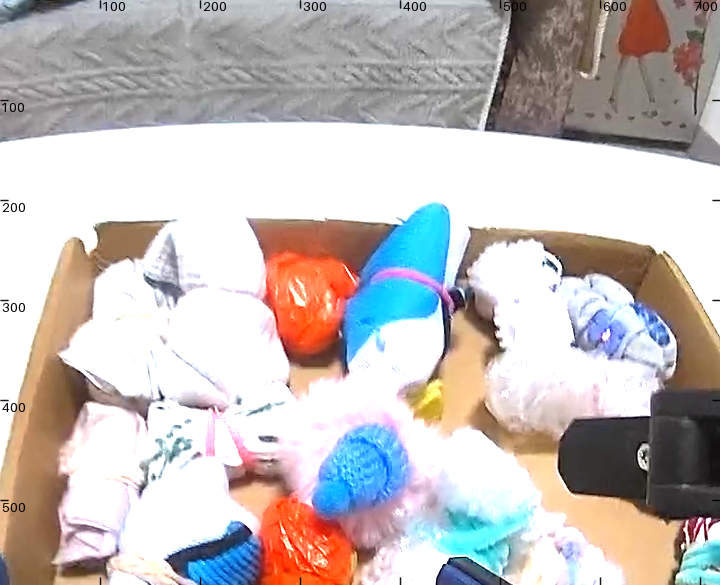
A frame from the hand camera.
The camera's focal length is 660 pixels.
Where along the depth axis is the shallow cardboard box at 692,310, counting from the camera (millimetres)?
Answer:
322
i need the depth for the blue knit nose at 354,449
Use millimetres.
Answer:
220
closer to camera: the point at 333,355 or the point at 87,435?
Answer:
point at 87,435
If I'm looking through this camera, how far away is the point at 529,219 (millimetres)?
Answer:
446
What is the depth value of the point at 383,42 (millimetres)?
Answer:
1116
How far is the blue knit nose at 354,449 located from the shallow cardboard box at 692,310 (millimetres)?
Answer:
212
